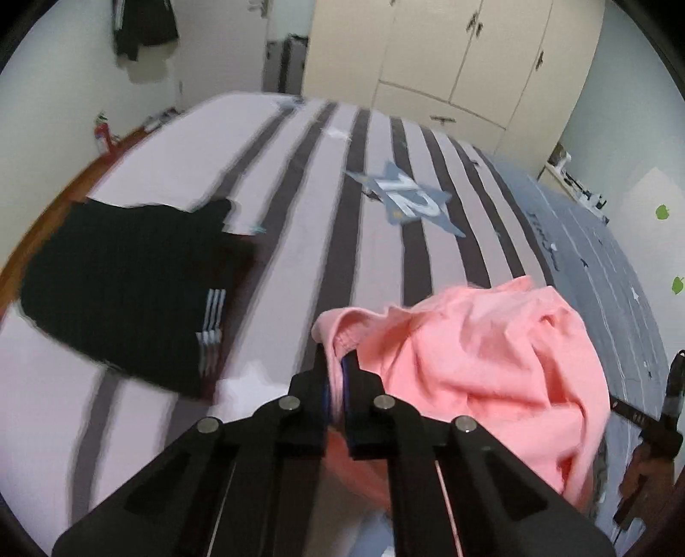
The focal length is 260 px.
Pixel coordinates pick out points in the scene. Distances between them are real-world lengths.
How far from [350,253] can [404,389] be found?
0.191m

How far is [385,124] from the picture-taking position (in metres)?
0.628

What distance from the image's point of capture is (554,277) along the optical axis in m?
0.372

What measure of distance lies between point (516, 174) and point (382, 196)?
0.639m

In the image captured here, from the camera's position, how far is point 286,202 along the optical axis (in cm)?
34.6

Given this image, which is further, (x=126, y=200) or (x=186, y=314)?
(x=126, y=200)

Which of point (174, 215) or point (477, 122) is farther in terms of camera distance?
point (477, 122)

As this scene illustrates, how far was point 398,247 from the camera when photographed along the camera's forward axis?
1.083 feet

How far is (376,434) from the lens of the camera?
65 millimetres

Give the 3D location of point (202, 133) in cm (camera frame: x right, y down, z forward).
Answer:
(-29.1, -32.1, 45.5)

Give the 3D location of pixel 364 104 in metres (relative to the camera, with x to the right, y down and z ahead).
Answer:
(0.156, -0.944, 1.178)

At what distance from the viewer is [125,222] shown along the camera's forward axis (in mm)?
194

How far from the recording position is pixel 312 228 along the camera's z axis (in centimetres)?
32.3

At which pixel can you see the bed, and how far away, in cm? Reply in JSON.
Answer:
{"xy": [308, 206], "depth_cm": 34.9}

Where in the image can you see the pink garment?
[484,369]

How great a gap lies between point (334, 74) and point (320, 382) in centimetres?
146.8

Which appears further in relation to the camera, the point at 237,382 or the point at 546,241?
the point at 546,241

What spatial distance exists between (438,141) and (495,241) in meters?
0.420

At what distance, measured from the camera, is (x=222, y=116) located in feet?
1.729
